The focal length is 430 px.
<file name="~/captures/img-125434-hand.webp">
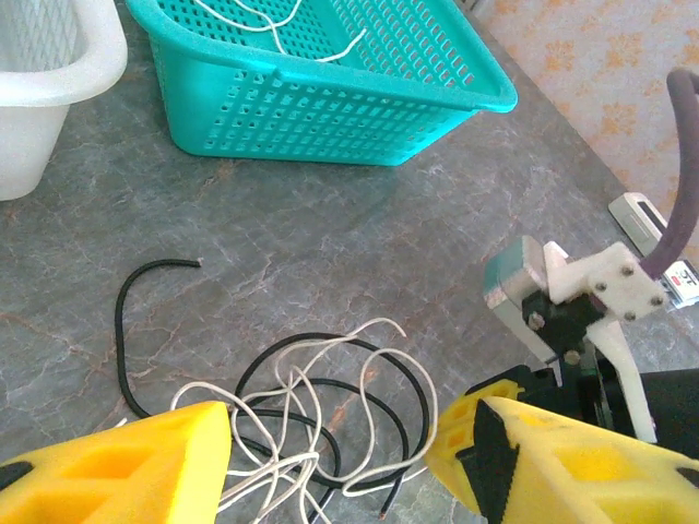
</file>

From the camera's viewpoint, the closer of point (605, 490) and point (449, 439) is point (605, 490).
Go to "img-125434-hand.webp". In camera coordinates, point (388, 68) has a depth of 40.3cm.
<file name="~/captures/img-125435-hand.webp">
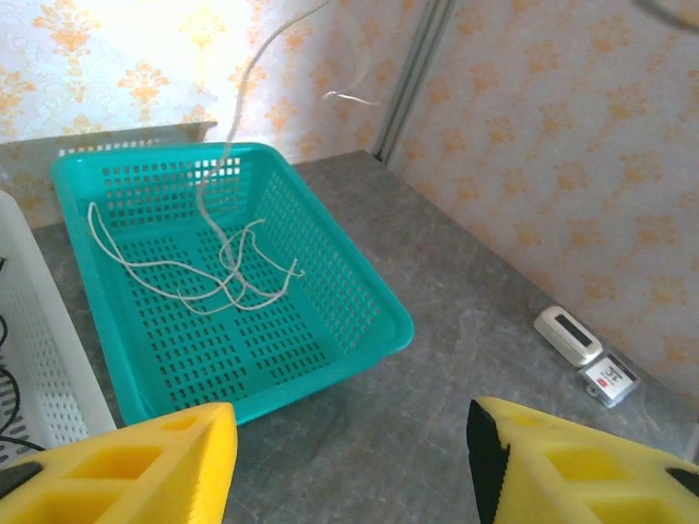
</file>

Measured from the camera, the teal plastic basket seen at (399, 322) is 42.3cm away.
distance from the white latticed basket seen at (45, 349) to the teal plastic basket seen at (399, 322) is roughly 30.3cm
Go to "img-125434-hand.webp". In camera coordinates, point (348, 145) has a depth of 31.6cm.
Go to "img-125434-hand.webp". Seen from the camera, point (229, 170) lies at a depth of 29.8cm.
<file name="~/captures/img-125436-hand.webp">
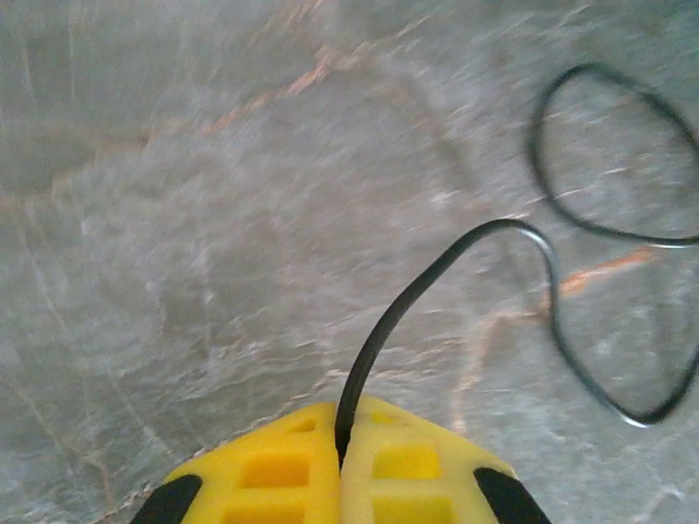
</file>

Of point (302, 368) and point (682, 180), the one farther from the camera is point (682, 180).
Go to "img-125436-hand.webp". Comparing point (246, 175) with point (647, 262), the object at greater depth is point (647, 262).
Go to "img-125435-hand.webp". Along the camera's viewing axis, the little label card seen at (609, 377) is 58.6cm out.
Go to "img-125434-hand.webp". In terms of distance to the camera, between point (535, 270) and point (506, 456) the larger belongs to point (535, 270).
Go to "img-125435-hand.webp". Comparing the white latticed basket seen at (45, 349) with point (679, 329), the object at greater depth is point (679, 329).
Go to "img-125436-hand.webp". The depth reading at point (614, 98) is 15.6cm.
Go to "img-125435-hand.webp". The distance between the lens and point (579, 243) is 70.0cm.
